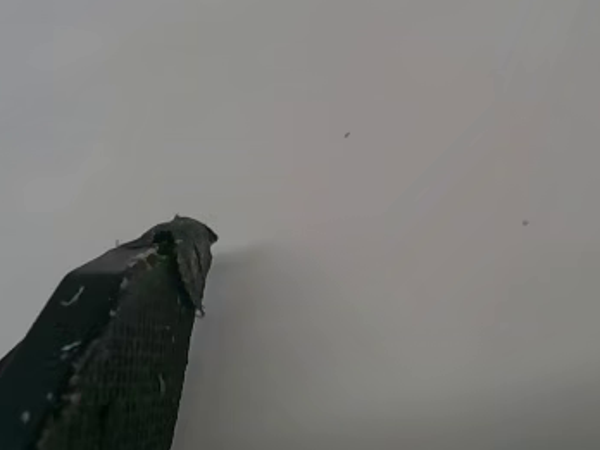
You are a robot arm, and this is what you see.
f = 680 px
What's the camera depth reading for the surface at <495, 414>? Round it. Write numbers in words.
four inches
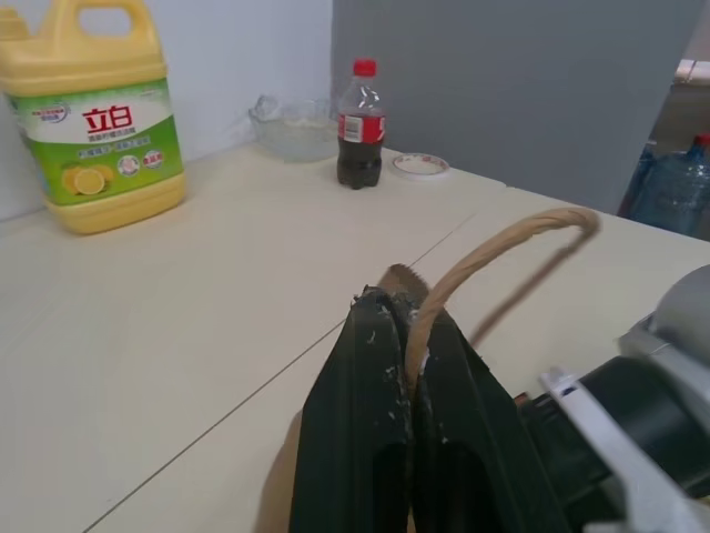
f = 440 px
What's the camera depth reading for the surface at <49, 74>? Round it. Write numbers in words.
fifteen inches
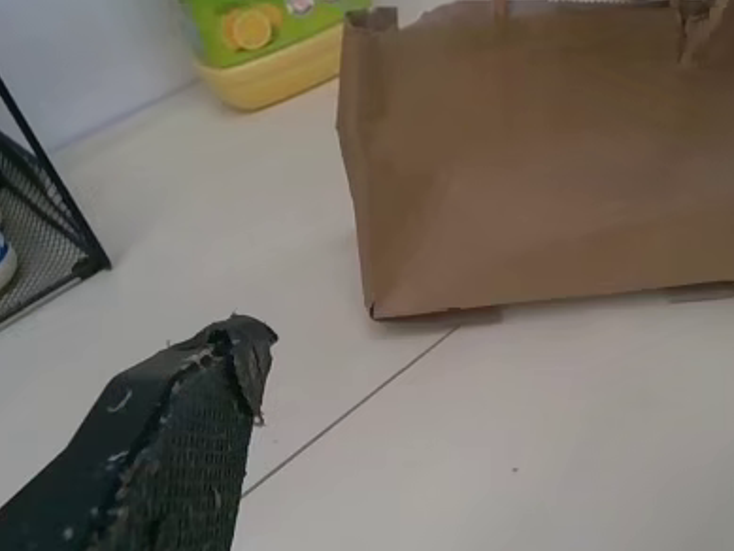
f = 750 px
What's the camera depth reading for the surface at <217, 385>? Round it. Write numbers in words.
three inches
